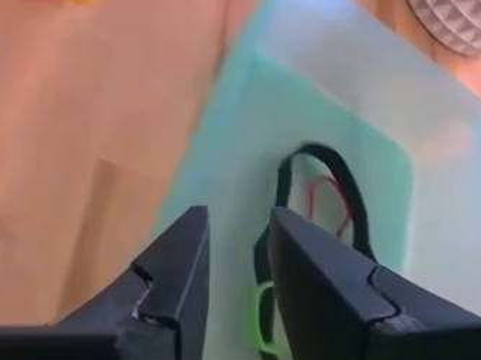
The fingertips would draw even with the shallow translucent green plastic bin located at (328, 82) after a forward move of 9.2 inches.
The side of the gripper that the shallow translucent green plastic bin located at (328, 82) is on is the right.
